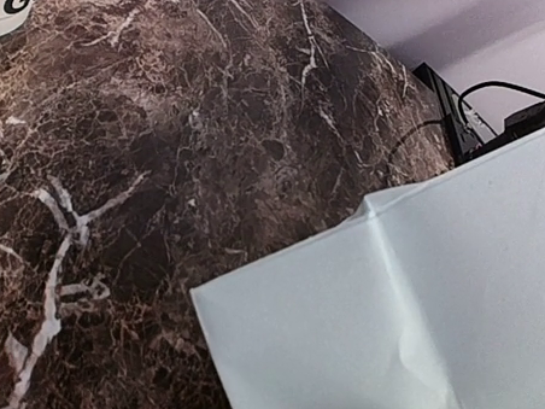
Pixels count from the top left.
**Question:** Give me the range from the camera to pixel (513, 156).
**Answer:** 9.5 cm

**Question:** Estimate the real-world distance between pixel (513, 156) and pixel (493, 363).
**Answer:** 5.4 cm

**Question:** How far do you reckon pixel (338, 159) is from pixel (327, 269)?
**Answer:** 21.0 cm

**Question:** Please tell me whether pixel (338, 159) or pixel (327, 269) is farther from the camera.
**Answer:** Pixel (338, 159)

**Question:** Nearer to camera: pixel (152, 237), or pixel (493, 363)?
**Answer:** Pixel (493, 363)

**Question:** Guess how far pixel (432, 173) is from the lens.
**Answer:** 39.6 cm

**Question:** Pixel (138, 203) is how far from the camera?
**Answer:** 18.3 cm

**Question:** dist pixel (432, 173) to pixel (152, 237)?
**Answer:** 30.8 cm

